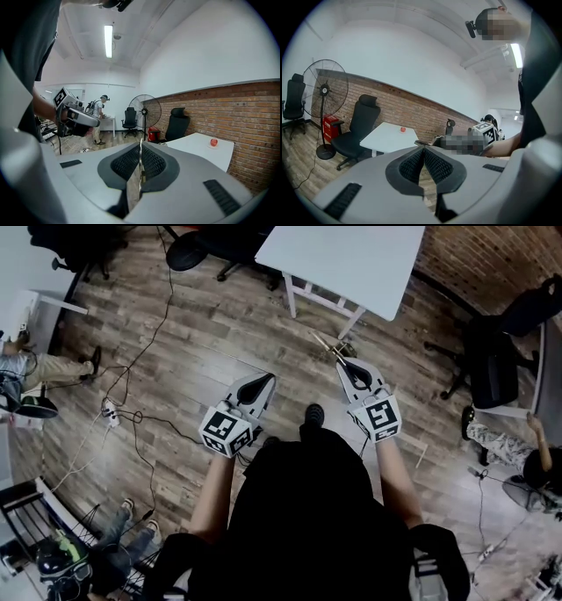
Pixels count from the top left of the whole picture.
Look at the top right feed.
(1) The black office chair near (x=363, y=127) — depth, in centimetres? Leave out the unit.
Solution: 85.0
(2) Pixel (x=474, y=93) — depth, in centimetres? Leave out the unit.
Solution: 178.9
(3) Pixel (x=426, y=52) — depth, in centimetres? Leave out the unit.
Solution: 116.0
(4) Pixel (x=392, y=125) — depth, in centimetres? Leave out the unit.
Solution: 113.3
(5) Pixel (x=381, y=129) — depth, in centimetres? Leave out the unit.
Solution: 84.0
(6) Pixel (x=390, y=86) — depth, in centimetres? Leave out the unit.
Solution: 113.9
